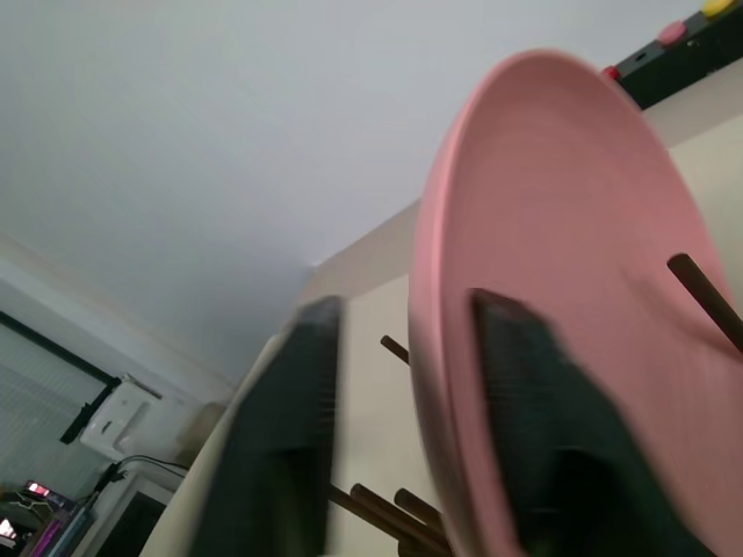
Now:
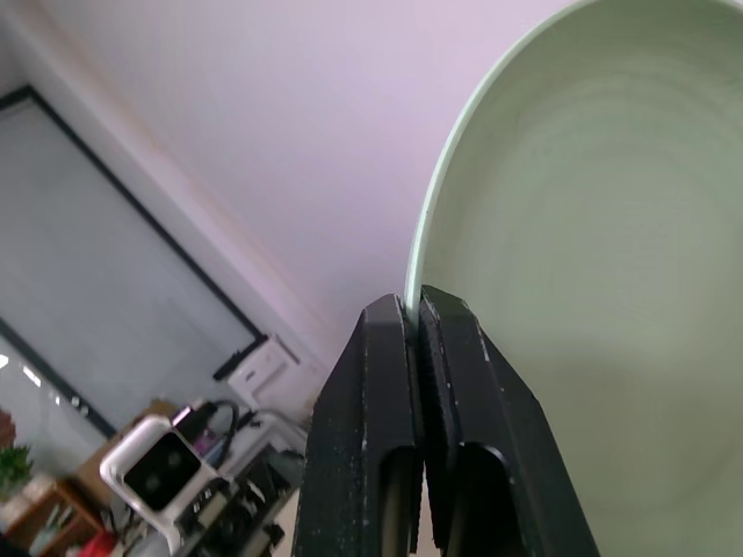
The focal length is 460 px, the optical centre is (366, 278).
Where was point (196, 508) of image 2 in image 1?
out of view
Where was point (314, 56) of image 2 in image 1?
[90, 81]
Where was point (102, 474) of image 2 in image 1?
out of view
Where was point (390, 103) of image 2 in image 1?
[181, 122]
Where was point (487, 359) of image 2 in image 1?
on the gripper
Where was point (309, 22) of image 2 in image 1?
[75, 46]
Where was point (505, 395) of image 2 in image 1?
on the gripper
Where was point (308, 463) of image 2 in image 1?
on the gripper
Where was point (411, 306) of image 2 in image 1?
on the gripper
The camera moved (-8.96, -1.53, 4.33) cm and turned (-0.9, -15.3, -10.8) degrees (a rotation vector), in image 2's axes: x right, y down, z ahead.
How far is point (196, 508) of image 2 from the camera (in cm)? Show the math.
Same point in image 1: out of view, so can't triangulate
Depth ≈ 27.2 cm
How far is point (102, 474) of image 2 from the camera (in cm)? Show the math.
Same point in image 1: out of view, so can't triangulate
Depth ≈ 26.4 cm
